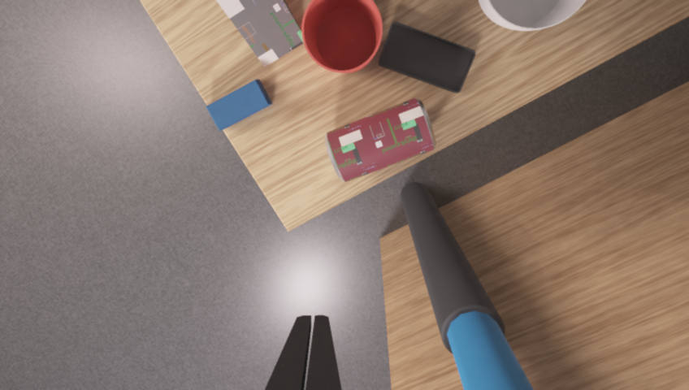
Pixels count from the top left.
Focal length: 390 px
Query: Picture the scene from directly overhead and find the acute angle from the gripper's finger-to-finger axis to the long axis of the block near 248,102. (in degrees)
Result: 26°
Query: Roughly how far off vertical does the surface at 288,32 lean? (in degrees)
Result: 57°
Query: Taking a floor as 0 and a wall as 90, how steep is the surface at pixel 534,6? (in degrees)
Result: 0°
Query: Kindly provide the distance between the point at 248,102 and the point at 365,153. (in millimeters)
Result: 164mm
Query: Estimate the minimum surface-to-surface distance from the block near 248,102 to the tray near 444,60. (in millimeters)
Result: 143mm
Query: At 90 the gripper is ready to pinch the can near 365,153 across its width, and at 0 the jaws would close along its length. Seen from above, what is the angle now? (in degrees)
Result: 21°
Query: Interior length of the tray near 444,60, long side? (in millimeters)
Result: 103mm
